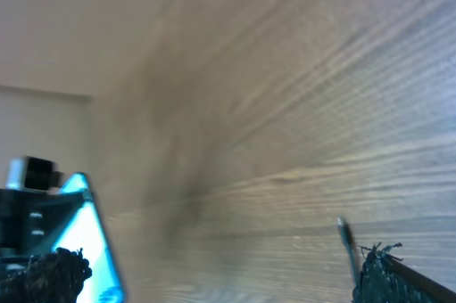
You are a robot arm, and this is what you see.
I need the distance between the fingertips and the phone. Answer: Roughly 0.223 m
